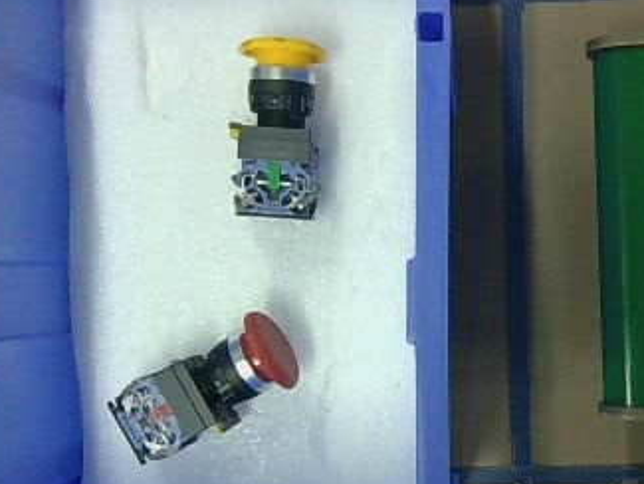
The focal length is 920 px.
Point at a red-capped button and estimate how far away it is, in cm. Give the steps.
Location: (268, 352)
Endpoints: (246, 316), (290, 387)
Apparent span = √((290 − 246)² + (387 − 316)²) = 84 px
Real span ≈ 3.7 cm
Distance = focal length × real span ÷ apparent span = 920 × 3.7 ÷ 84 = 40.5 cm
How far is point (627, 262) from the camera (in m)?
0.383
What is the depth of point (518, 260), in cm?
45.5
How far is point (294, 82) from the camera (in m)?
0.399
